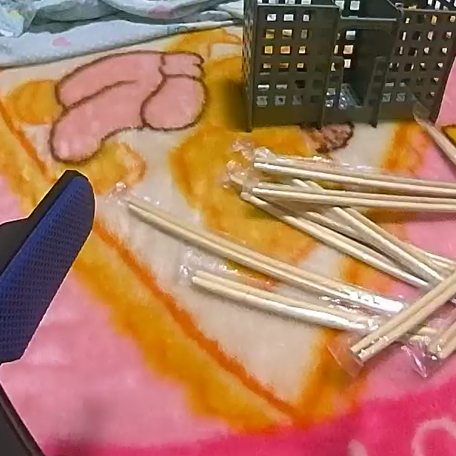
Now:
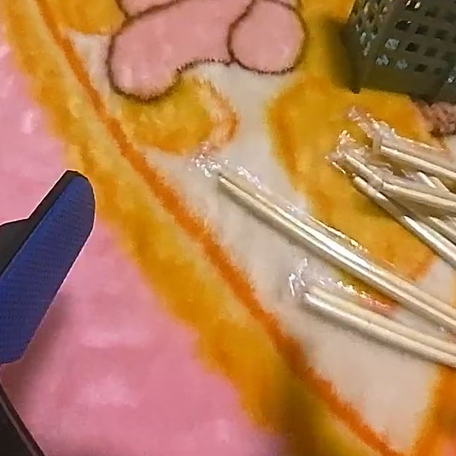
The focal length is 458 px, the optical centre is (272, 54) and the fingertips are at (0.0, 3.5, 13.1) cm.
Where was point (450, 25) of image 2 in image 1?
[305, 58]
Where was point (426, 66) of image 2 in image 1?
[302, 97]
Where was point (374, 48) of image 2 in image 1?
[252, 92]
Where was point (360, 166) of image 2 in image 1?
[242, 183]
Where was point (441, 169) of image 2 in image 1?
[318, 173]
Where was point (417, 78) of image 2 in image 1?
[299, 108]
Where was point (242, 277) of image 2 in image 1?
[146, 271]
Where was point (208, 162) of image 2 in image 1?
[121, 196]
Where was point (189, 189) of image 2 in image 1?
[108, 215]
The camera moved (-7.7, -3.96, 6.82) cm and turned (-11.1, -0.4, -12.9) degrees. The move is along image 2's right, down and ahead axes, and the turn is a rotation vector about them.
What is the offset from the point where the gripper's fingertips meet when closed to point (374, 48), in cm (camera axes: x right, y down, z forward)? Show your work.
Same point in image 1: (252, 92)
Lens distortion: small
Corrected for the turn = (252, 92) rotated by (11.1, 0.4, 12.9) degrees = (257, -1)
Parallax in x = 257 - 374 = -117 px
Pixels from centre = 257 - 272 = -15 px
Depth = (focal length * move right - pixels from centre * move ahead) / parallax = (458 * (-7.7) - (-15) * 6.82) / (-117) = (-3526.6 - (-102.3)) / (-117) = -3424.3 / (-117) = 29.3 cm
Right of the camera = (x - centre x) * depth / focal length = (374 - 272) * 29.3 / 458 = 6.5 cm
Down from the camera = (y - centre y) * depth / focal length = (48 - 54) * 29.3 / 458 = -0.4 cm
From the fingertips = (right, down, depth) - fingertips = (6.5, -0.4, 29.3) - (0.0, 3.5, 13.1) = (6.5, -3.9, 16.2) cm
Would the fingertips close on that exact spot? no
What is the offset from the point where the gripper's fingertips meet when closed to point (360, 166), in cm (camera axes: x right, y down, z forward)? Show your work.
Same point in image 1: (242, 183)
Lens distortion: small
Corrected for the turn = (242, 183) rotated by (11.1, 0.4, 12.9) degrees = (229, 83)
Parallax in x = 229 - 360 = -131 px
Pixels from centre = 229 - 272 = -43 px
Depth = (focal length * move right - pixels from centre * move ahead) / parallax = (458 * (-7.7) - (-43) * 6.82) / (-131) = (-3526.6 - (-293.26)) / (-131) = -3233.34 / (-131) = 24.7 cm
Right of the camera ~ 4.9 cm
Down from the camera ~ 6.3 cm
From the fingertips = (right, down, depth) - fingertips = (4.9, 6.3, 24.7) - (0.0, 3.5, 13.1) = (4.9, 2.8, 11.6) cm
Would the fingertips close on that exact spot? no
